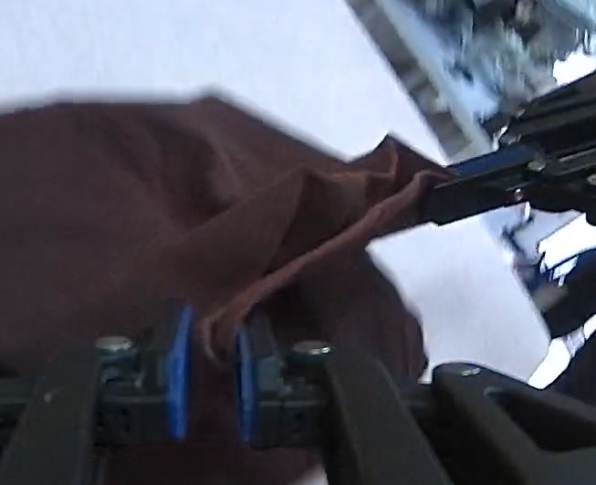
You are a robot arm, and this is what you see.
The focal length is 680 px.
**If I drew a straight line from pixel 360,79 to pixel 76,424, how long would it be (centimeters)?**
Close to 46.2 cm.

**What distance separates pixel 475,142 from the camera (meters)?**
Roughly 0.625 m.

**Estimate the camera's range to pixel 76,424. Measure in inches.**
The depth is 3.1 in.

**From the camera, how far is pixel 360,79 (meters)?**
0.510 m or so.

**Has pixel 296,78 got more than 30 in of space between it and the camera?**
No

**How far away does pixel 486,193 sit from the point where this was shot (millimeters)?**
Estimated at 218 mm.

